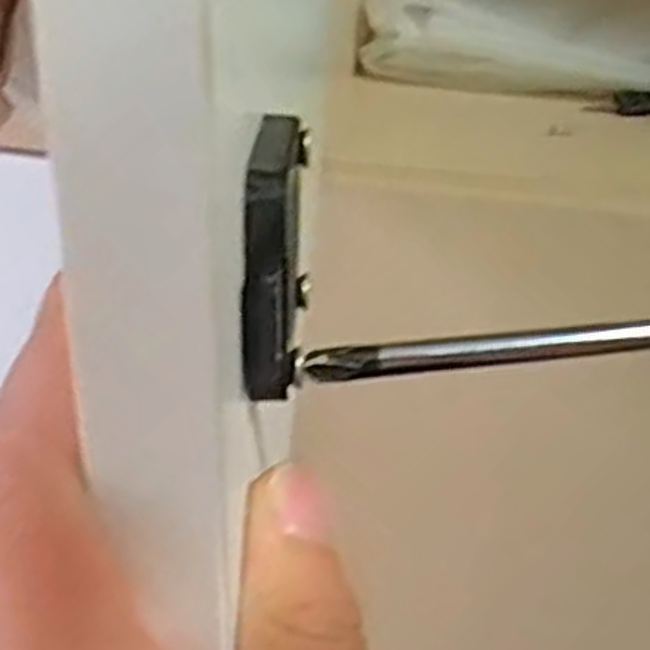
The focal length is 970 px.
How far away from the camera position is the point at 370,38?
714 millimetres

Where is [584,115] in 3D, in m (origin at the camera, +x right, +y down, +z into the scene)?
(0.173, -0.139, 0.644)

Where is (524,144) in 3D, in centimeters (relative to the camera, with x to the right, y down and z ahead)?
(12.5, -11.2, 60.5)

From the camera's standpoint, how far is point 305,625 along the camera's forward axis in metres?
0.141

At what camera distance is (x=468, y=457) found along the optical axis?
745 millimetres

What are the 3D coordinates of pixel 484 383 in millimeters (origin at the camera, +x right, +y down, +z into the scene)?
(116, 43, 696)

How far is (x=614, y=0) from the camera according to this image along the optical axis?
943 millimetres

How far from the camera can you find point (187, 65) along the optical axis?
0.324ft

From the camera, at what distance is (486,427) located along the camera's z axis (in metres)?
0.720

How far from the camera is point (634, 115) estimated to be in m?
0.642

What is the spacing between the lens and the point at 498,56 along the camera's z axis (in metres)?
0.660

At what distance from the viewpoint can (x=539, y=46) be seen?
2.161 ft
